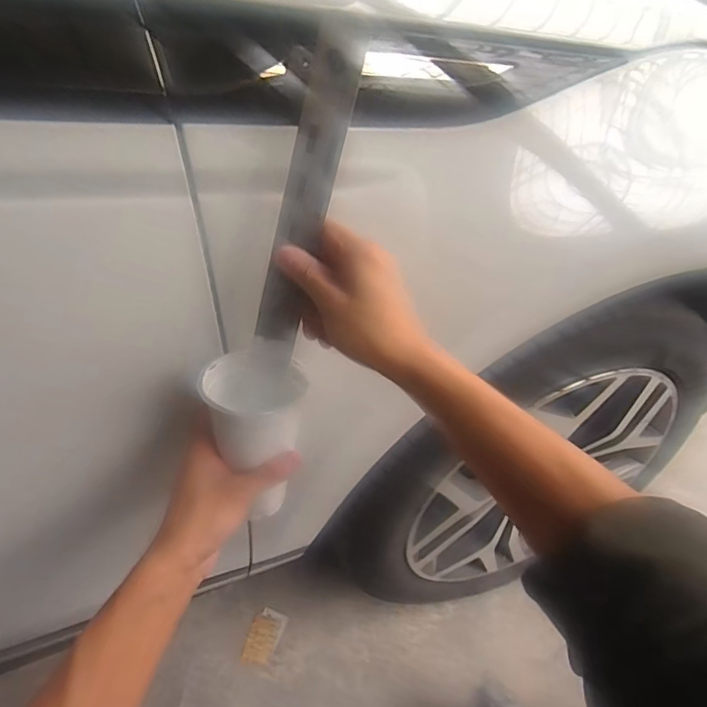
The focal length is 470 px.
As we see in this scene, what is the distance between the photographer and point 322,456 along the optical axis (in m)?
0.527

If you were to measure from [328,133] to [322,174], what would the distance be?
0.084ft

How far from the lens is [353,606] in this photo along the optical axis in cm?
99.0

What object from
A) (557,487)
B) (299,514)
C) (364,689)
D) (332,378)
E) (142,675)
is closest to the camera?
(557,487)

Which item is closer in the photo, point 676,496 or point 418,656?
point 418,656

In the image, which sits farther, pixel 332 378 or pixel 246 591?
pixel 246 591

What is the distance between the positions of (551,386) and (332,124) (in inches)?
18.34

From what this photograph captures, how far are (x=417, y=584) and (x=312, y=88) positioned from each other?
80.4 centimetres

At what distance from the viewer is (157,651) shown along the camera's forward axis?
0.320 metres

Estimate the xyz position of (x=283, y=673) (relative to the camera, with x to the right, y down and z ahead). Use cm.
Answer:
(-13.0, 59.7, 87.7)

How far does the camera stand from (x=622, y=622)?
242 millimetres

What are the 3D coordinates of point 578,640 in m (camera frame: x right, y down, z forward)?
(0.123, 0.157, 0.257)

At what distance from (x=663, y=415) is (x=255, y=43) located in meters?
0.843

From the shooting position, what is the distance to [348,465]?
0.539 metres

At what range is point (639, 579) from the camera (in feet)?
0.788

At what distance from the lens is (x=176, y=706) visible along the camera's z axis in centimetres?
83.8

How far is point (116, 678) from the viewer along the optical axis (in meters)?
0.300

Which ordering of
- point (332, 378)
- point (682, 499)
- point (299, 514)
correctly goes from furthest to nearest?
point (682, 499) > point (299, 514) > point (332, 378)

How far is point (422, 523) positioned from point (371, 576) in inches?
5.55

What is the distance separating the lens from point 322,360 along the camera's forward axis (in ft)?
1.486

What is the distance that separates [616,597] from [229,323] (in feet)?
1.052

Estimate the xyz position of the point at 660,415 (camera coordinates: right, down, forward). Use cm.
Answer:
(52.8, 10.7, 81.0)

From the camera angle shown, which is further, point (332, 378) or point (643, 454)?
point (643, 454)
